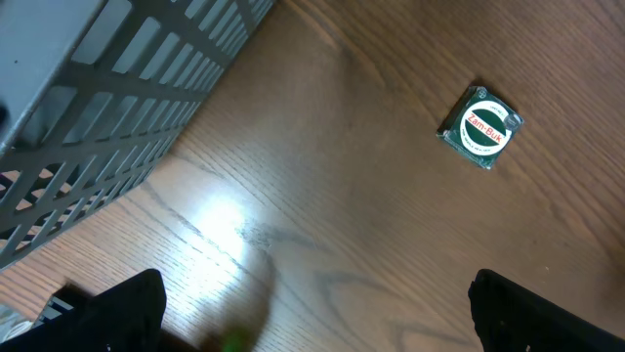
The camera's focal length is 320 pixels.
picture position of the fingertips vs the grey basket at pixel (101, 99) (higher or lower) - lower
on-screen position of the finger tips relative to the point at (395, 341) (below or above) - above
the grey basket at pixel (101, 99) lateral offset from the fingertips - 9.5 cm left
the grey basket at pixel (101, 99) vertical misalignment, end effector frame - 4.1 cm up
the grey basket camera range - 14.1 cm
